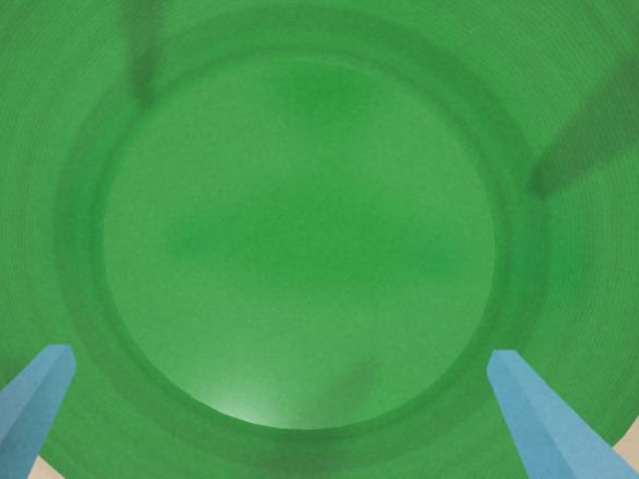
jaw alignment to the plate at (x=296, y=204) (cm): right 0.4, up 1.9
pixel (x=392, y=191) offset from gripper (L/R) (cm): right 3.1
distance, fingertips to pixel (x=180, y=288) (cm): 4.8
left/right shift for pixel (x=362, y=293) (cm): right 2.4
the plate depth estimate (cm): 12.6
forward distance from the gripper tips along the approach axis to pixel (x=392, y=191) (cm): 3.8
